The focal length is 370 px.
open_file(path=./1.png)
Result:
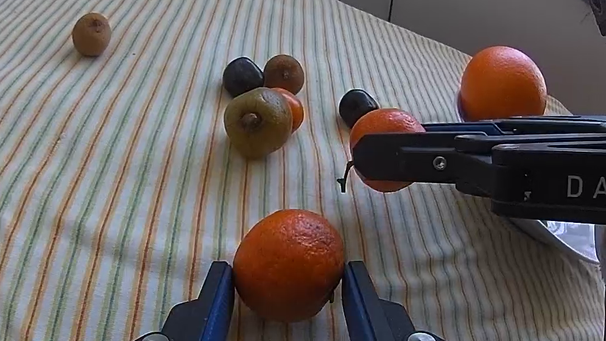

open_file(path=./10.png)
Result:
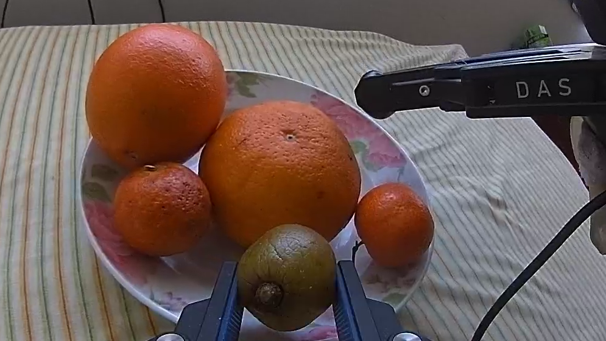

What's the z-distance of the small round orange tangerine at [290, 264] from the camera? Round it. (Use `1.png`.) The small round orange tangerine at [290, 264] lies at roughly 4 inches from the camera.
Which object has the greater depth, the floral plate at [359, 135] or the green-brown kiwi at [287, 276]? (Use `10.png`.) Between the floral plate at [359, 135] and the green-brown kiwi at [287, 276], the one lying at greater depth is the floral plate.
